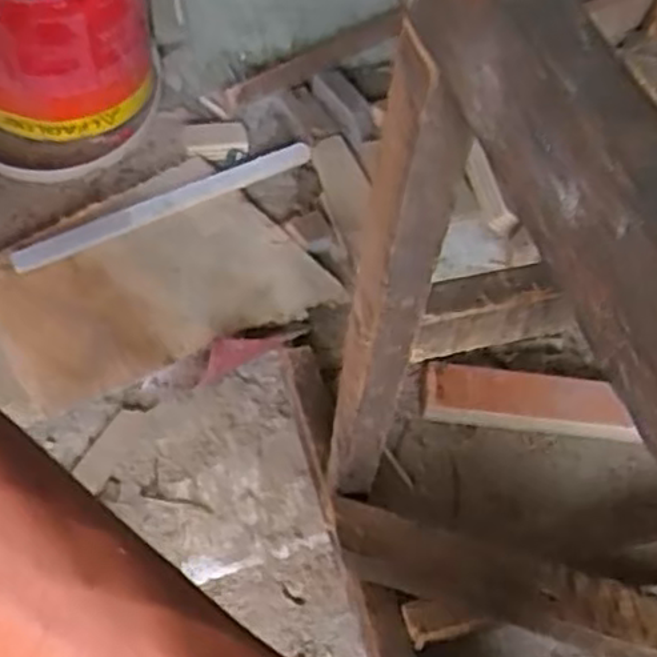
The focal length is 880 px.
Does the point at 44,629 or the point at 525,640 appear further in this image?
the point at 525,640

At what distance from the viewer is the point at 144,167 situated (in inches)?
26.52

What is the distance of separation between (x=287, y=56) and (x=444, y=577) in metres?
0.445

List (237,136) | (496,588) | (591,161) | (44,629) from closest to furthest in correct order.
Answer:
(591,161), (44,629), (496,588), (237,136)

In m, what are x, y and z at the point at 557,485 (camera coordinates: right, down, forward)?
(0.141, 0.097, 0.540)

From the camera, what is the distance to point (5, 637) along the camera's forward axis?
25.1cm

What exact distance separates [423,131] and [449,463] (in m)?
0.313

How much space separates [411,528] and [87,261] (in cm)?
29.5

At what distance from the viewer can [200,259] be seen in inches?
23.73

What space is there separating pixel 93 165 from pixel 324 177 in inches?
7.08

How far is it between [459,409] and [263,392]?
125mm

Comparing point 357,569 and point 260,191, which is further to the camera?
point 260,191

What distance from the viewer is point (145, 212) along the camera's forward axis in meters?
0.632

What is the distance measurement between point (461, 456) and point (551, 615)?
0.429 ft

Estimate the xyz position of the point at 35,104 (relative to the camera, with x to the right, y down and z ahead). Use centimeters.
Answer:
(-22.1, -16.8, 65.9)

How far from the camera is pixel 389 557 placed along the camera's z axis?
442mm

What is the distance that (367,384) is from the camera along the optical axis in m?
0.377

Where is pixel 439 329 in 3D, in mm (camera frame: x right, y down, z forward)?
(45, 1, 357)

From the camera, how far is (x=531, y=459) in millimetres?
547

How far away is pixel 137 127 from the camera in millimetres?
700

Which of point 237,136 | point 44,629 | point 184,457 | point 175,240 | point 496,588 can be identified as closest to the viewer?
point 44,629

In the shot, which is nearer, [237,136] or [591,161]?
[591,161]

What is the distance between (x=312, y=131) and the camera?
2.250ft
